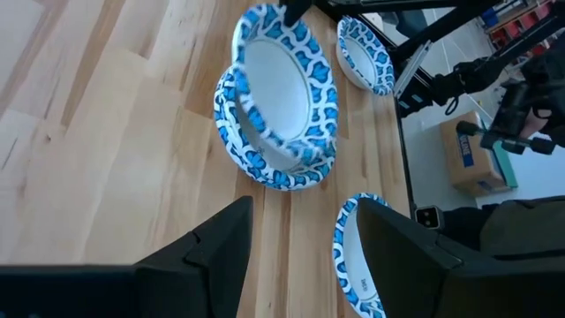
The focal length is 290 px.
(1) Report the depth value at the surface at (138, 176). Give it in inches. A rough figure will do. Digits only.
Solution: 11
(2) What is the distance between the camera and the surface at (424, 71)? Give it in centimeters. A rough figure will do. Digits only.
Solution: 88
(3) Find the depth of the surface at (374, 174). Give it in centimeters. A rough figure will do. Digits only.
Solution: 56
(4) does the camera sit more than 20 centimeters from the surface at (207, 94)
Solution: Yes
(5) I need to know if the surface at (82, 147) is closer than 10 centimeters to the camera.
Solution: No
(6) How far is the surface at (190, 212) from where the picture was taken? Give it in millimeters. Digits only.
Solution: 308
